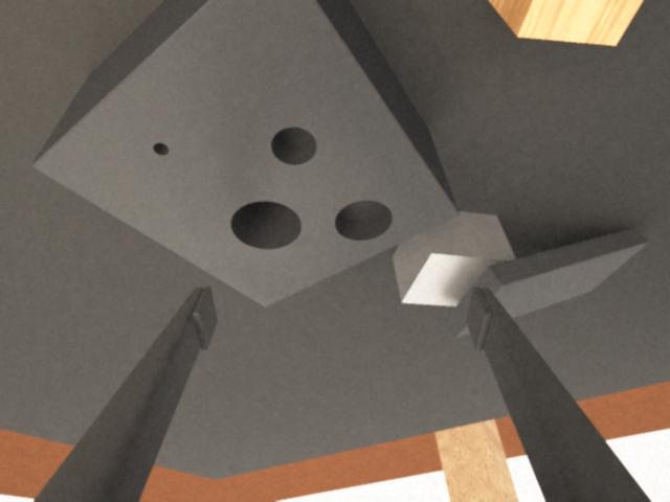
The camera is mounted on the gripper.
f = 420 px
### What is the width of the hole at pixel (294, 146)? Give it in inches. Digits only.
0.5

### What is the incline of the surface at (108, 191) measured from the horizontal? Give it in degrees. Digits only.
0

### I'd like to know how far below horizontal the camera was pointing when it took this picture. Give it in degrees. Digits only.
40

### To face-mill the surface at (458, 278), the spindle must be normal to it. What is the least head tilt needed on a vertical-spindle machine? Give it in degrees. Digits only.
0

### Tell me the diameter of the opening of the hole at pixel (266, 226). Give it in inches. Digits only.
1.0

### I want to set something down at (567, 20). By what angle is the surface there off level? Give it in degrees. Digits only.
0

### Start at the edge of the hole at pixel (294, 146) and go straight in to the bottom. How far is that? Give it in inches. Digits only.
0.4

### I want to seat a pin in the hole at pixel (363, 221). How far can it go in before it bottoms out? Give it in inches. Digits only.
0.4

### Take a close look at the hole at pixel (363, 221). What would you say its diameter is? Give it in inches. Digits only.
0.8

